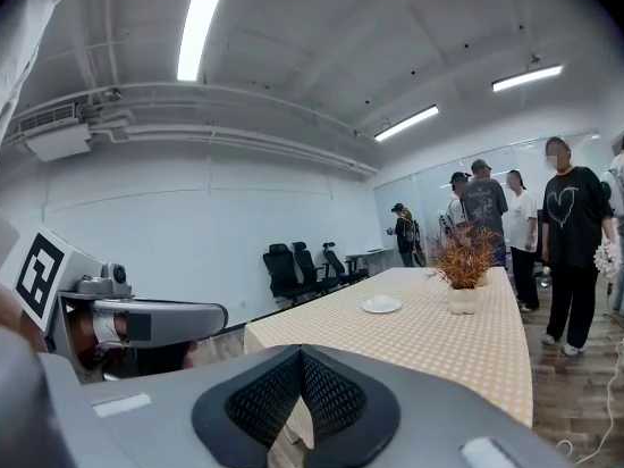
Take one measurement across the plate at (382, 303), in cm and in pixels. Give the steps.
True span ≈ 15.2 cm
Opposite edges: (362, 304), (401, 304)
Apparent span = 401 - 362 = 39 px
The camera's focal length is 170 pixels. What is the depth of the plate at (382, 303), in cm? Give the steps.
Depth = focal length * true span / apparent span = 170 * 15.2 / 39 = 66.3 cm
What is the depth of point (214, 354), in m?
1.69
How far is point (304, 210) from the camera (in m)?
3.13
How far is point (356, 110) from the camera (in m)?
2.77
